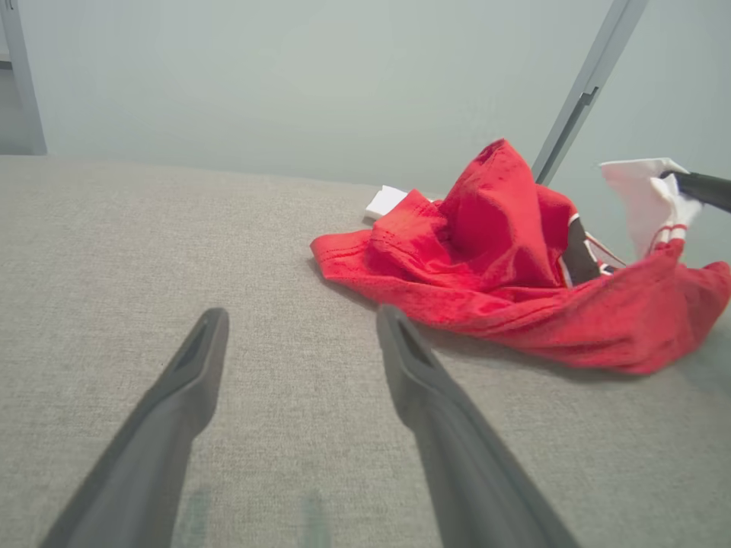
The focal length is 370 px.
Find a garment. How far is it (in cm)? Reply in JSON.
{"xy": [506, 259], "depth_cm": 22.6}
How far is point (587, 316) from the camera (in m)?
0.213
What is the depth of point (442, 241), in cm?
26.6
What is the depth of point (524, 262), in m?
0.225
